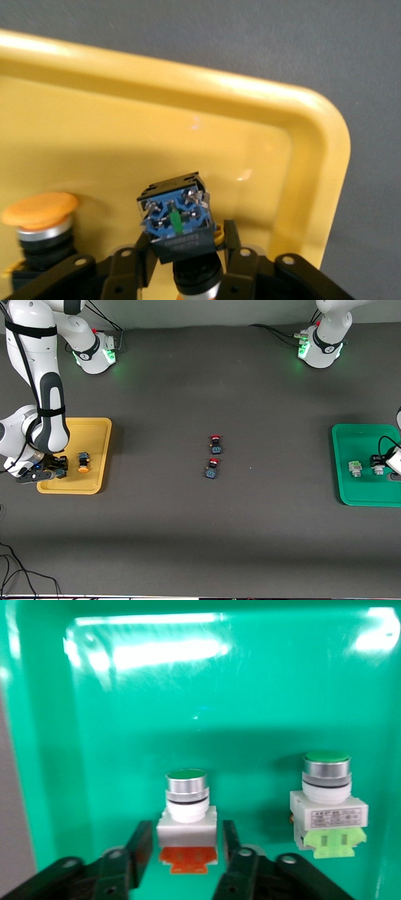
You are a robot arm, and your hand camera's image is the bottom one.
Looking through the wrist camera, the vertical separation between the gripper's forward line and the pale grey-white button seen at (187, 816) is 24 millimeters up.
